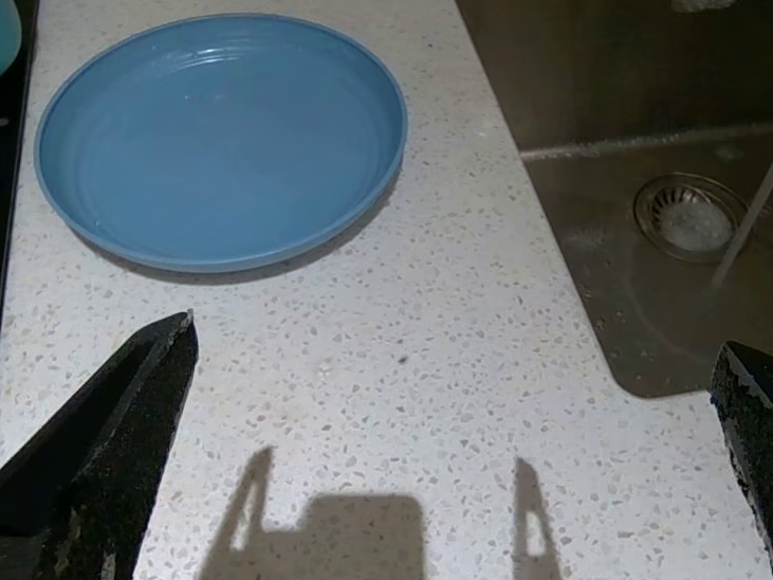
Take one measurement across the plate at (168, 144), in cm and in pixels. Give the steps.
Physical size ≈ 19.7 cm
Edge pixels: (35, 144), (404, 144)
Size in pixels = 404 − 35 = 369 px
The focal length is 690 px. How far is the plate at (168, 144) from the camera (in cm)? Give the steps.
Depth = focal length × physical size / size in pixels = 690 × 19.7 / 369 = 36.8 cm
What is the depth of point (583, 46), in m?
0.636
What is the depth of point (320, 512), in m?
0.291
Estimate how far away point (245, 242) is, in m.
0.361
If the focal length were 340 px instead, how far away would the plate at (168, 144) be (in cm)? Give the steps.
Depth = focal length × physical size / size in pixels = 340 × 19.7 / 369 = 18.2 cm
